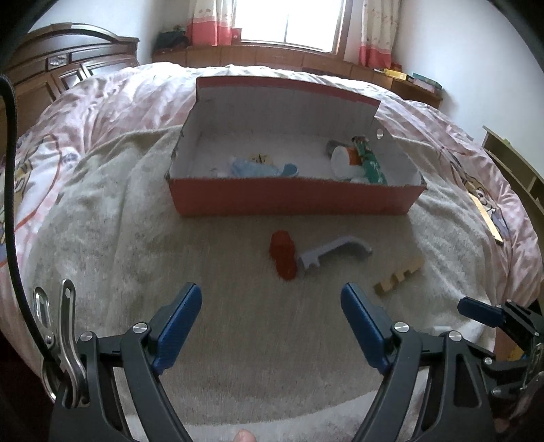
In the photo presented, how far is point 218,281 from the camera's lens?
0.524 ft

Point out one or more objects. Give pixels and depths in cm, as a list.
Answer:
- grey handle (328, 248): 17.0 cm
- notched wooden block (400, 275): 16.9 cm
- low wooden ledge (272, 56): 168.0 cm
- open red cardboard box (296, 201): 18.9 cm

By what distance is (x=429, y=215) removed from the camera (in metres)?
0.244

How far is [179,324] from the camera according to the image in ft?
0.257

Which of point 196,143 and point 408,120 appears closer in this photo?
point 196,143

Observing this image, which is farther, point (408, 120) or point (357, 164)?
point (408, 120)

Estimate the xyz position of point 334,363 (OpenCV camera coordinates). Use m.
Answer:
(0.047, 0.103, 0.130)

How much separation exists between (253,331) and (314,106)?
293mm

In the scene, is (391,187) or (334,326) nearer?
(334,326)

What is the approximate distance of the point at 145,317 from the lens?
0.429 ft

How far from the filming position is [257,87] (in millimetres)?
234

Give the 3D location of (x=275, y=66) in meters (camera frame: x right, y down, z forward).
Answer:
(0.030, -1.761, 1.765)

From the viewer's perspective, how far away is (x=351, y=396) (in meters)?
0.113

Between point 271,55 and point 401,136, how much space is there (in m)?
2.115

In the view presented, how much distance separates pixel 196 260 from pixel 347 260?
13.5 cm

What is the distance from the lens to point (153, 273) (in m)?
0.152

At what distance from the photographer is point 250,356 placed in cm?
12.9

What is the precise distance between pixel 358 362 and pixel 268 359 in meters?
0.072
